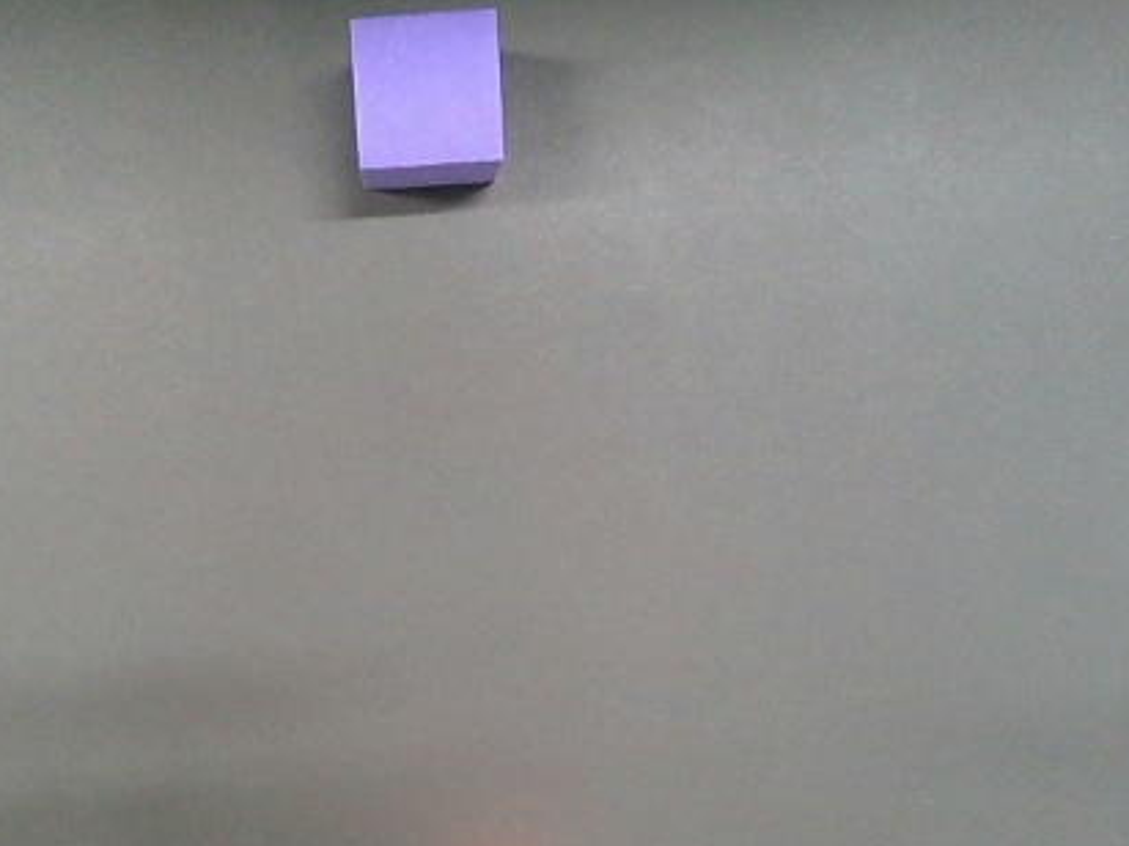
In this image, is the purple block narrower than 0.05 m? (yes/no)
no
